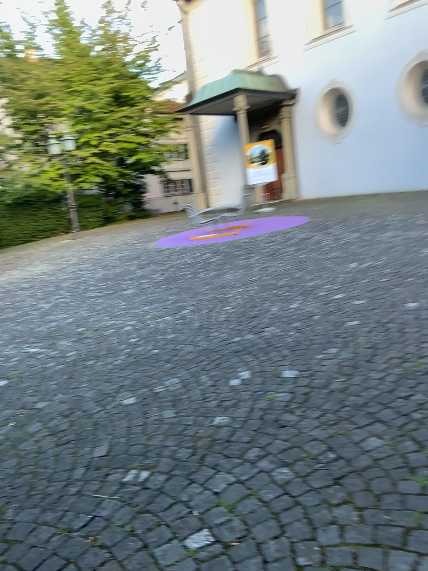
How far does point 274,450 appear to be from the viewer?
223cm

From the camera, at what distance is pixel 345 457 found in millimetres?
2068

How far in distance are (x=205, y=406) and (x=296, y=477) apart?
93 centimetres

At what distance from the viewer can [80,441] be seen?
2672 millimetres

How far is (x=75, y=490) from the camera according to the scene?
2.22 metres

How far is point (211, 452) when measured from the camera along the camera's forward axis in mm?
2322

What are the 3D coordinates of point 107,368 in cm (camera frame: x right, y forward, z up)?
(-84, 374, -70)

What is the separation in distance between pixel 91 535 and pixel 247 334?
7.34 feet

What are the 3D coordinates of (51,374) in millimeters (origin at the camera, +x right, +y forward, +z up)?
(-1308, 3830, -772)

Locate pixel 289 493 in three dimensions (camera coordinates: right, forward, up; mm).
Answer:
(309, 1905, -859)

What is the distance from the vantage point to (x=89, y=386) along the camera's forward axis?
345 centimetres

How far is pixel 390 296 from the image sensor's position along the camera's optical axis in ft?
13.9

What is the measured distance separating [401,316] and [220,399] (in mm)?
1692

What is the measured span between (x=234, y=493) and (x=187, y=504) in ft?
0.65

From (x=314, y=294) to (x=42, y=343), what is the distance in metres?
2.76

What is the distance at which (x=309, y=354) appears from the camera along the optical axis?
3.31m

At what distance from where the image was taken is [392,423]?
2.25 metres

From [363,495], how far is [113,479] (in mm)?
1140

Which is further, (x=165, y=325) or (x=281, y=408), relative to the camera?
(x=165, y=325)
